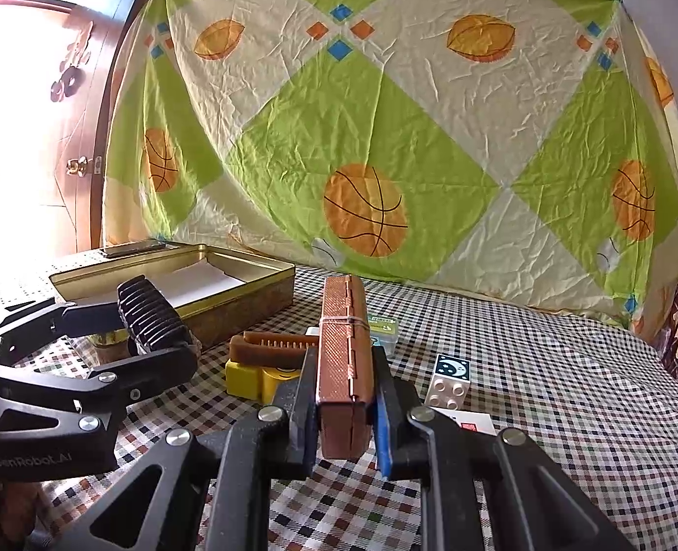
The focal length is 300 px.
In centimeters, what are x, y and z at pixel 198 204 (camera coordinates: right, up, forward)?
(-31.5, 16.0, 61.6)

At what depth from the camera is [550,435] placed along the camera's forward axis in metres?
0.18

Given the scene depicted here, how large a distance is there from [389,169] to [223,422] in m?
0.45

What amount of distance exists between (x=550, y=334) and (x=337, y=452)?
1.391 feet

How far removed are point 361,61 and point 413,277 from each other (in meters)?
0.41

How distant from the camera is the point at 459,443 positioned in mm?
64

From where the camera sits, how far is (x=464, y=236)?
48.1 cm

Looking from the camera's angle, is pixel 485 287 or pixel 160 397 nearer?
pixel 160 397

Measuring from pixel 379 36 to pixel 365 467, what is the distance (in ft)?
2.06

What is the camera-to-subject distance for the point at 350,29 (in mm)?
439

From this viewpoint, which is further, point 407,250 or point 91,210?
point 91,210

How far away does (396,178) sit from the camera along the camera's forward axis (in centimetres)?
48.8

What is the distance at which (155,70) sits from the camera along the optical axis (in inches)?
21.51

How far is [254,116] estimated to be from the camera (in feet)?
1.71

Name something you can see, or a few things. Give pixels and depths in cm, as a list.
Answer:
- copper-brown hinged case (342,367): 9.5 cm
- yellow block (260,376): 20.3 cm
- basketball-print sheet (389,135): 47.4 cm
- brown comb (275,347): 20.5 cm
- white toy brick (448,386): 21.6 cm

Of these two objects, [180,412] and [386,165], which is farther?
[386,165]

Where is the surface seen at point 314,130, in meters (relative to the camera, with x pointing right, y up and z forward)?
(-0.045, 0.261, 0.502)

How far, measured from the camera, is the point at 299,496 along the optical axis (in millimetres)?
132
